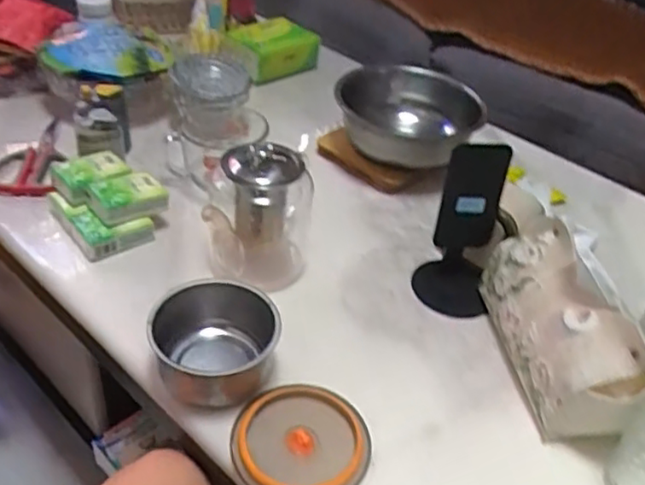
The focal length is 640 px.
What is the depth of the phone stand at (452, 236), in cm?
66.2
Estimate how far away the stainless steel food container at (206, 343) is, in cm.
57.6
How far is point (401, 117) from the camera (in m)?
0.82
